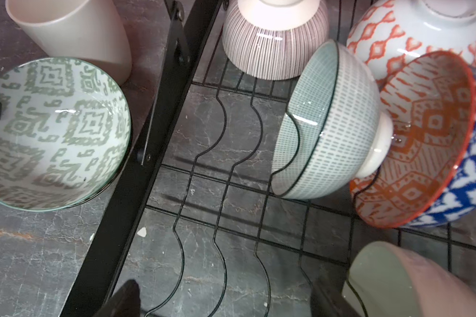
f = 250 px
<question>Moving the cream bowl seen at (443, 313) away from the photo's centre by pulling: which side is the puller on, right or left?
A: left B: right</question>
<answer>B</answer>
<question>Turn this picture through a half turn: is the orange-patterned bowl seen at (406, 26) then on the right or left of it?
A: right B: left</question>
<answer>B</answer>
